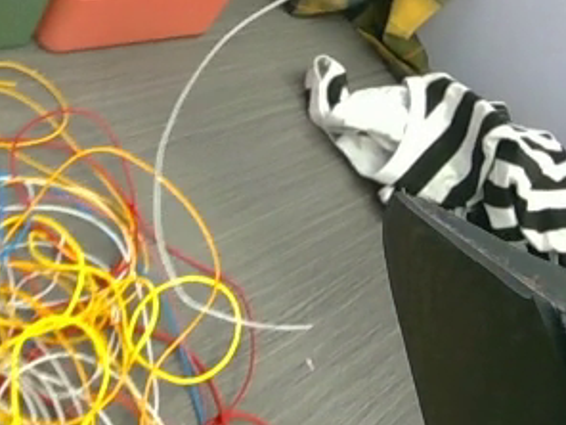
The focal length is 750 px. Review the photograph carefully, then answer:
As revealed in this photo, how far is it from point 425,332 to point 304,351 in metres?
0.391

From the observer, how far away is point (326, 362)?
1.718ft

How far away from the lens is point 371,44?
817 millimetres

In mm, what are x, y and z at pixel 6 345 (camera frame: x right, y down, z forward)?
(-135, 65, 362)

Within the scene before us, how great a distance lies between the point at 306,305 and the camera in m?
0.543

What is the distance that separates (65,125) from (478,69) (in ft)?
1.591

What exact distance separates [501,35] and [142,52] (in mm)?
396

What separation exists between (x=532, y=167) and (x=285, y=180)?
191 millimetres

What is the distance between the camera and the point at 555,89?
78.0 cm

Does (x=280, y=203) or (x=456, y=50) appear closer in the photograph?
(x=280, y=203)

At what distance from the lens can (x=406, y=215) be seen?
0.472 feet

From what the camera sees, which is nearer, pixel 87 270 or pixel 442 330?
pixel 442 330

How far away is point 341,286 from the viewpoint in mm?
576

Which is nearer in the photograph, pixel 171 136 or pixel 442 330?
pixel 442 330

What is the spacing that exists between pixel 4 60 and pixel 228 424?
0.950 ft

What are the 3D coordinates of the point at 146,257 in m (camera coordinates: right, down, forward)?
(-0.088, 0.028, 0.480)

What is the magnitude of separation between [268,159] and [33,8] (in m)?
0.222

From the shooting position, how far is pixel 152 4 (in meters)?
0.563

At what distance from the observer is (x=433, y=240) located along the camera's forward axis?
12.9cm

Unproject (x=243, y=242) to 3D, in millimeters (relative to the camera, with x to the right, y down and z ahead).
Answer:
(-29, 20, 544)

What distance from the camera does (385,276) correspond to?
0.610 meters

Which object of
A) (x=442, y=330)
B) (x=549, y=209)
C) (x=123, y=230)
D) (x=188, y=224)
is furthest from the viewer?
(x=549, y=209)

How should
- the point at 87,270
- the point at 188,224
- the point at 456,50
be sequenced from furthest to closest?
the point at 456,50, the point at 188,224, the point at 87,270
